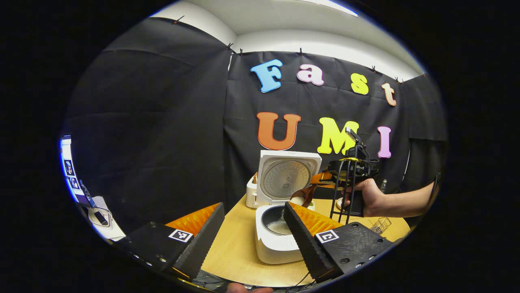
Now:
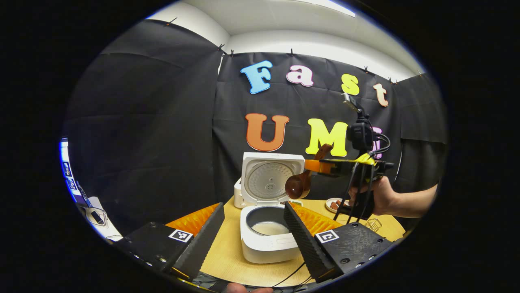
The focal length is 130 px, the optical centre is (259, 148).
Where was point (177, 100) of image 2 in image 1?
[188, 98]
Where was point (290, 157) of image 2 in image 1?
[307, 155]
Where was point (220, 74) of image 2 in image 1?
[230, 73]
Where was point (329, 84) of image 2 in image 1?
[339, 83]
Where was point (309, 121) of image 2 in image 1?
[321, 120]
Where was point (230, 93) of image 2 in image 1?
[241, 92]
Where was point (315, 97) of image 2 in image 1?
[326, 96]
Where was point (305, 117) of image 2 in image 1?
[316, 116]
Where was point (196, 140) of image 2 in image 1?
[206, 138]
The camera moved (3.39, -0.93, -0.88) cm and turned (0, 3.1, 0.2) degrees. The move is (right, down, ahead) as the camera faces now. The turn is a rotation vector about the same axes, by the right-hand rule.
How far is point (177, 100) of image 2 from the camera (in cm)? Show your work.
In image 1: (188, 98)
Lens distortion: too large to triangulate
Depth: about 62.4 cm
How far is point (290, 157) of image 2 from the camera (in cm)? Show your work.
In image 1: (307, 155)
Lens distortion: small
Without the rotation = (307, 155) rotated by (0, -3.1, -0.2) degrees = (299, 155)
Parallax in x = 299 - 290 = 9 px, too small to triangulate
Depth: about 44.6 cm
